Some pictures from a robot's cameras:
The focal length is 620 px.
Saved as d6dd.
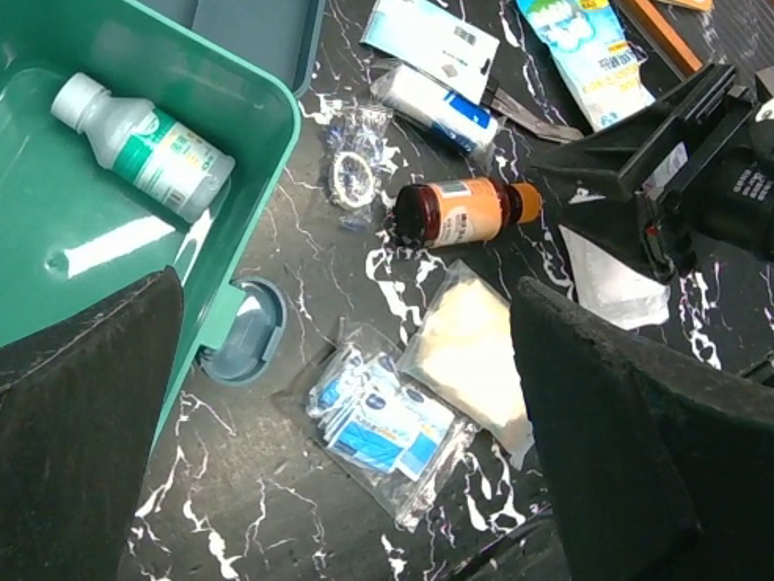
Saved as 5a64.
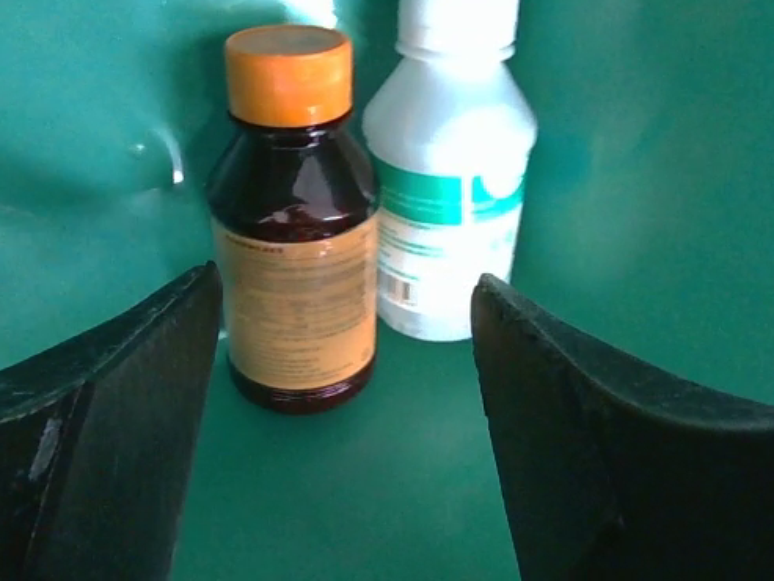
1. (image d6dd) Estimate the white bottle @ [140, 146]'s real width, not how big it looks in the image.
About 42 millimeters
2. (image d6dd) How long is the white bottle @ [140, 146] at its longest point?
About 99 millimeters
